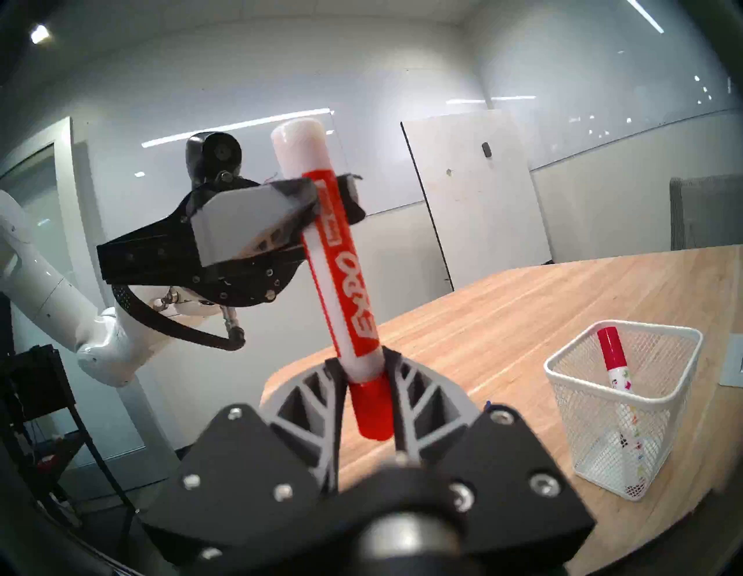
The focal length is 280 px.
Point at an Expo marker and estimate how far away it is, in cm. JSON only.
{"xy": [346, 273], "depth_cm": 9.5}
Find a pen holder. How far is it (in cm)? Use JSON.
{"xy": [628, 394], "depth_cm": 13.3}
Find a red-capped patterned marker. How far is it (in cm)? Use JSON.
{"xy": [616, 361], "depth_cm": 19.5}
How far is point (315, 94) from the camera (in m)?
2.02
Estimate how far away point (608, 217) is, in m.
2.06
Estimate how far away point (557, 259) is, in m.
2.60
